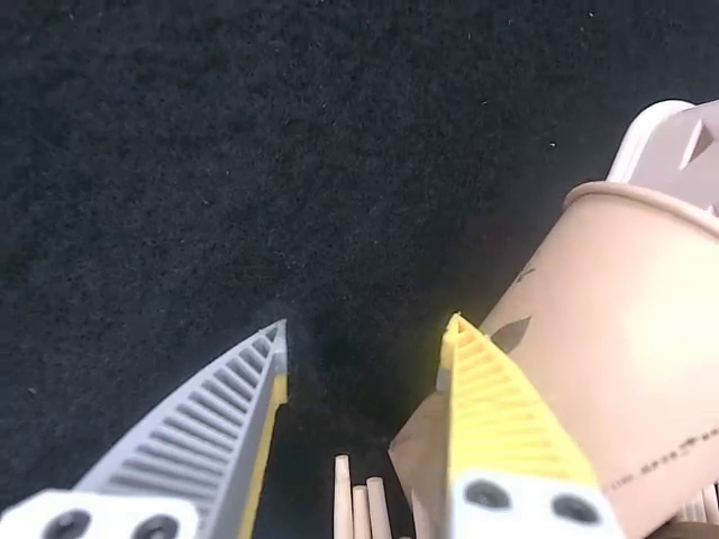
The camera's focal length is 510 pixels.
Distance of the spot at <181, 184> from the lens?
About 14.5 cm
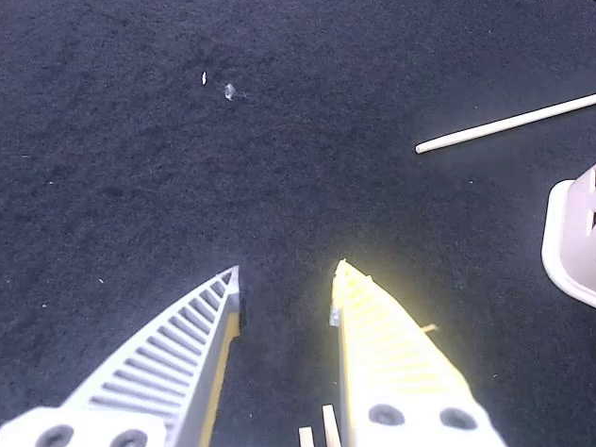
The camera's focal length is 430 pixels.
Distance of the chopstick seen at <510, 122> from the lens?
About 25.2 cm
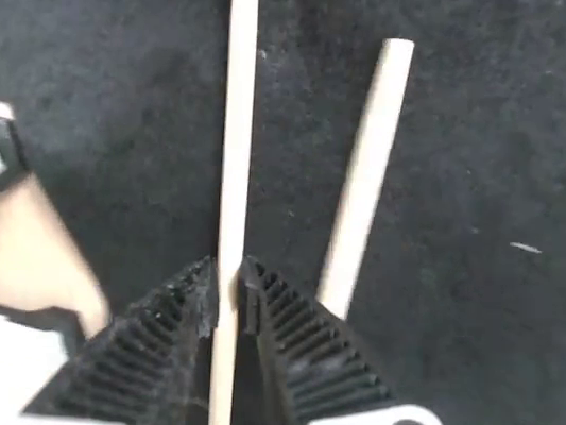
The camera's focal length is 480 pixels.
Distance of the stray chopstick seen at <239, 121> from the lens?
About 12.7 cm
